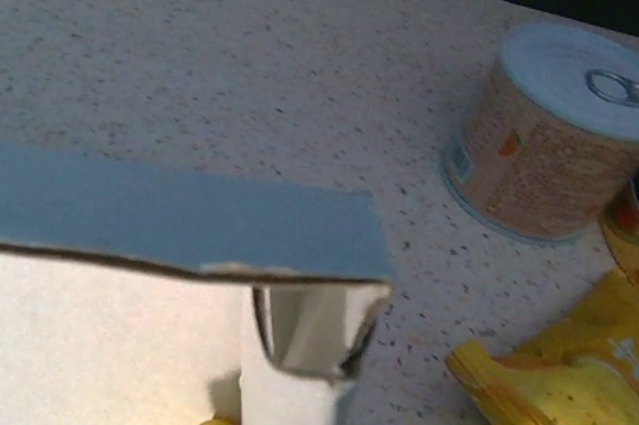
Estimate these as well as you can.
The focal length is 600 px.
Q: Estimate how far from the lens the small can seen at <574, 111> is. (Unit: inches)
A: 8.6 inches
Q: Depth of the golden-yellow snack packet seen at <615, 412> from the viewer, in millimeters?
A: 168 millimeters
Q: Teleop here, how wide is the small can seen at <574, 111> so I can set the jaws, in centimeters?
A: 6.5 centimeters
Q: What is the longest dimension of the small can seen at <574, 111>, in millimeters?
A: 94 millimeters
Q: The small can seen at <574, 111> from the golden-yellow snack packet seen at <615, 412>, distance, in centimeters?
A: 11.1 centimeters
